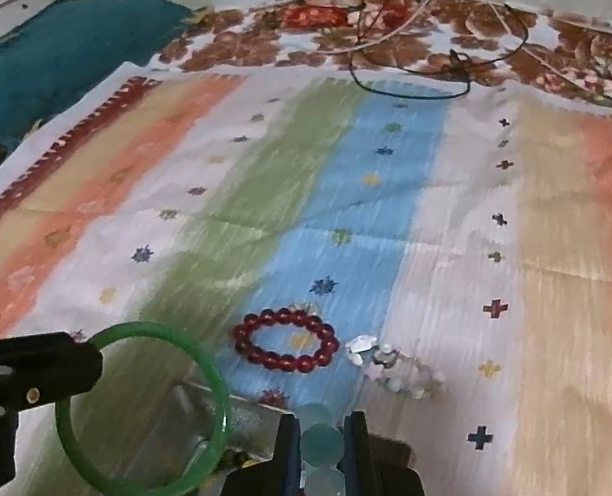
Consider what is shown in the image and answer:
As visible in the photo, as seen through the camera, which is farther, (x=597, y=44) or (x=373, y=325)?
(x=597, y=44)

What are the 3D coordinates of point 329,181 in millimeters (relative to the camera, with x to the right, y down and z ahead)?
(25, -71, 515)

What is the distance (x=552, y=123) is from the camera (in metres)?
0.587

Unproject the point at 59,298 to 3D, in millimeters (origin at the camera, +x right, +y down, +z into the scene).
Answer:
(-235, 41, 416)

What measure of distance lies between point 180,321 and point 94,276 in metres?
0.122

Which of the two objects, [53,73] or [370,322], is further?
[53,73]

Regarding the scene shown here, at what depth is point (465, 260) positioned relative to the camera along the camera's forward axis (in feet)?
1.300

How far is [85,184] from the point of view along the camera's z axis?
0.586 m

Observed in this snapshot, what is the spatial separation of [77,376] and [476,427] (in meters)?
0.239

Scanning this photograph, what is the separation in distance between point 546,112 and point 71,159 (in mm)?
689

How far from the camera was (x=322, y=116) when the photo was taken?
0.638m

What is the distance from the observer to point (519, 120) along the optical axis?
588 millimetres

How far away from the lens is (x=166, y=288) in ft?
1.350

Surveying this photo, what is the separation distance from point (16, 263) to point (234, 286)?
27.1cm

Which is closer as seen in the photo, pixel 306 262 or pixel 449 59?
pixel 306 262

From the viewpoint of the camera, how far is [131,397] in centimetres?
32.0

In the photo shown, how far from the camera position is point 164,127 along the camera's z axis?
67.7cm

